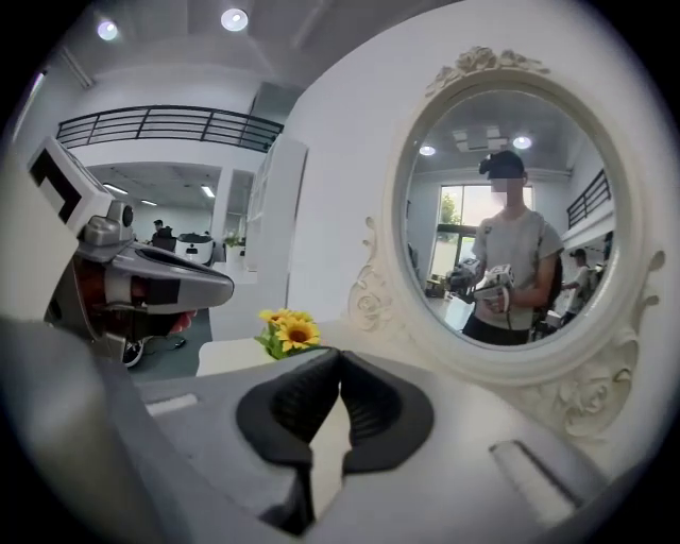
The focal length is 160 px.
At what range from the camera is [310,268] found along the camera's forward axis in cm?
89.6

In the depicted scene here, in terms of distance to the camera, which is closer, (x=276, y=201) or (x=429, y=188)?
(x=429, y=188)

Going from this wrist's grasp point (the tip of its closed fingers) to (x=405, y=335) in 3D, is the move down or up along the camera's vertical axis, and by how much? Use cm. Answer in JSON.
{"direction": "down", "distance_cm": 8.5}

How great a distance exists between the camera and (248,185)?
2667mm

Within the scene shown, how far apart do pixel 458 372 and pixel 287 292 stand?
47.51 inches

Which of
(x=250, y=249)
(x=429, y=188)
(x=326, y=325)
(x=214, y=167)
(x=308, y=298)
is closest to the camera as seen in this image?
(x=429, y=188)

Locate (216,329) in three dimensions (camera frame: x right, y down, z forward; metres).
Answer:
(-0.908, 0.406, 0.941)

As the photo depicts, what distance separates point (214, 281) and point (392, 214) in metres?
0.356

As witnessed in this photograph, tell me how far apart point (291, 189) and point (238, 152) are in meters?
2.354

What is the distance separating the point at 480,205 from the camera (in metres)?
0.237

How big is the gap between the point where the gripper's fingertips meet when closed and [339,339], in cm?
31.2

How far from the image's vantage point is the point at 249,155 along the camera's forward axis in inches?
89.01

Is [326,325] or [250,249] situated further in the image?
[250,249]

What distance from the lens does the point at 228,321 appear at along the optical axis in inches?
39.11

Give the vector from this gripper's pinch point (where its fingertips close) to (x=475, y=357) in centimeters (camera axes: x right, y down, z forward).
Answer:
(23.2, 8.9, 9.9)

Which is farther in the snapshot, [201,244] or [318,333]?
[201,244]

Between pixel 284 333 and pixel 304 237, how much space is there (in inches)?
31.59

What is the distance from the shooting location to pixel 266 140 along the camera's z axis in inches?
97.12

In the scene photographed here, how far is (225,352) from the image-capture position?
36.1 cm

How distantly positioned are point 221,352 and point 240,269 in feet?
4.215

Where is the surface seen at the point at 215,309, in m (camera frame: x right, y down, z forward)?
(-0.879, 0.251, 0.922)

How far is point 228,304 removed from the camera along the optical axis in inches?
38.55

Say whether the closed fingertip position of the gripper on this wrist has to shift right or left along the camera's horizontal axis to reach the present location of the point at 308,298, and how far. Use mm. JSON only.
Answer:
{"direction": "left", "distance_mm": 188}

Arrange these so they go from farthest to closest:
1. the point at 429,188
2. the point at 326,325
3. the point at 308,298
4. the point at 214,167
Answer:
the point at 214,167 > the point at 308,298 > the point at 326,325 > the point at 429,188

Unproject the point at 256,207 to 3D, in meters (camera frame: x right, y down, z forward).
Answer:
(-0.757, -0.580, 1.255)

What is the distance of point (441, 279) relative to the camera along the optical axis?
0.302 metres

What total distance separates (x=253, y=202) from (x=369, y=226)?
5.152 feet
